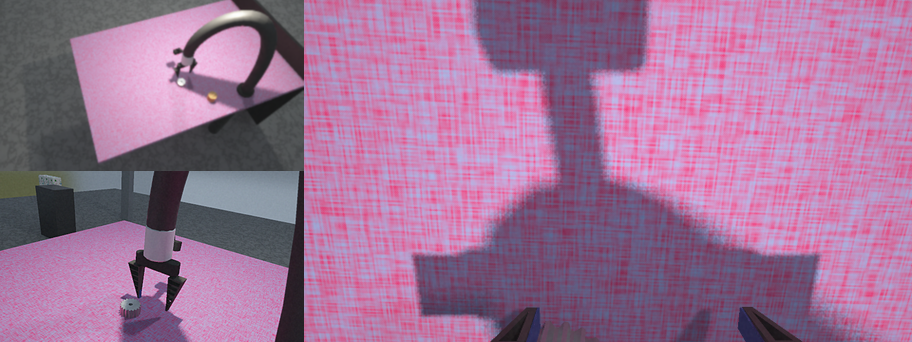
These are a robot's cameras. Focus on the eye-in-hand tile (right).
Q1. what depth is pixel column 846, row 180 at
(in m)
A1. 0.126 m

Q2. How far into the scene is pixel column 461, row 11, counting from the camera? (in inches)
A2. 4.3 in

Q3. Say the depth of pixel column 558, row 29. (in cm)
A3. 11.2 cm

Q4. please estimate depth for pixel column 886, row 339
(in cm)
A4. 14.4 cm

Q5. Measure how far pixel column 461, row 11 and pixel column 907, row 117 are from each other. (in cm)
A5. 15.8 cm

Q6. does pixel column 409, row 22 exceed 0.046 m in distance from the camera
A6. yes

